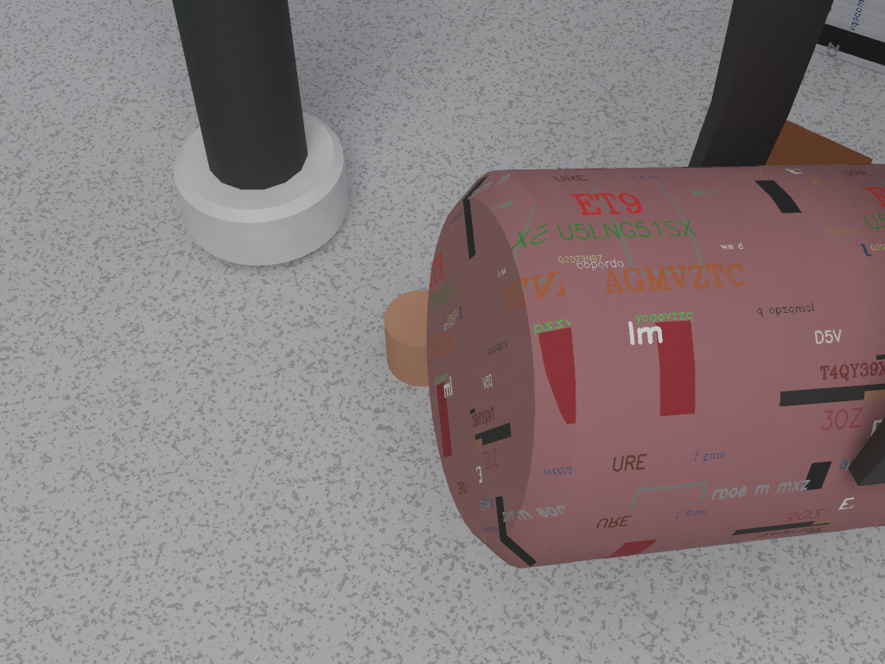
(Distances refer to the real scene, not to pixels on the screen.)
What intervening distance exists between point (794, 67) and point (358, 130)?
0.33 m

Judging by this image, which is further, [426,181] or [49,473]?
[426,181]

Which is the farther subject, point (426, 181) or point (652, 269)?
point (426, 181)

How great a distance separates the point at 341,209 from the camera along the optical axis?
53.0 centimetres

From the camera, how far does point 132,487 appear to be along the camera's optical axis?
17.84 inches

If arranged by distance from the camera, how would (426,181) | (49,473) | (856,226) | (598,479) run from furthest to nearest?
(426,181)
(49,473)
(856,226)
(598,479)

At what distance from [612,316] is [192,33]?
0.910ft

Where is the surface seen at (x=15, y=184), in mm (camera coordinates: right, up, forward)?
(-203, 70, 558)

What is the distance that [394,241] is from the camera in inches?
20.98

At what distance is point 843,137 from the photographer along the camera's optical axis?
1.884 ft

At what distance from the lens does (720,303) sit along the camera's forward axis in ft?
0.76

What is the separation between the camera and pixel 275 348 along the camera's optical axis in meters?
0.49

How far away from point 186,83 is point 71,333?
0.17 metres

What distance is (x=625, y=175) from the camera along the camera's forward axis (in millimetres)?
255

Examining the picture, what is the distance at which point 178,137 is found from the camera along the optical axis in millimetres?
578

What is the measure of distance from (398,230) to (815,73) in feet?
0.78

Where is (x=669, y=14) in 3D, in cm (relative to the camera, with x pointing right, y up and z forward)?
(12.3, 17.2, 63.7)

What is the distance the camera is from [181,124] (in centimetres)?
58.4

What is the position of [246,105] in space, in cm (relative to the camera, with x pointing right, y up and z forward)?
(-7.8, 9.1, 46.8)

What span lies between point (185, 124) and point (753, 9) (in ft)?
1.23

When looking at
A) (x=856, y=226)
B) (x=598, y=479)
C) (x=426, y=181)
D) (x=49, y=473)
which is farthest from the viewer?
(x=426, y=181)

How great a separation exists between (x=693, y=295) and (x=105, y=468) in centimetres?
29.7

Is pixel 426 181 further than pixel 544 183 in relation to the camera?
Yes
